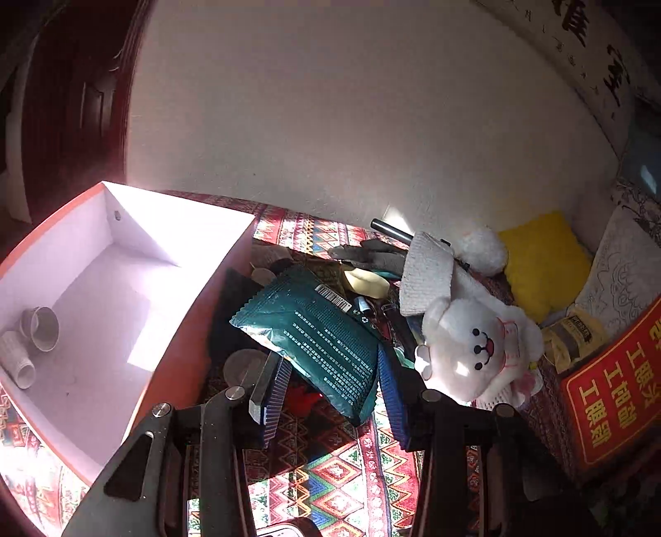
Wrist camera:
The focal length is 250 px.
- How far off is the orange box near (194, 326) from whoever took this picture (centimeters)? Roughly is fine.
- The orange box near (194, 326) sits about 20 centimeters away.
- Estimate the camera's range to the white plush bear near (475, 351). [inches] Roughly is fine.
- Close to 11 inches.
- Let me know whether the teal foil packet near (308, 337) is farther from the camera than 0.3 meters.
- No.
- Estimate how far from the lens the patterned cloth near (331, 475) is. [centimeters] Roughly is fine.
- Its depth is about 22 centimeters.
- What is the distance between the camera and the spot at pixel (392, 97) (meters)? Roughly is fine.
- About 0.52 meters from the camera.
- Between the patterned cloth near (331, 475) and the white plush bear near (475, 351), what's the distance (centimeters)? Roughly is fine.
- roughly 22 centimeters
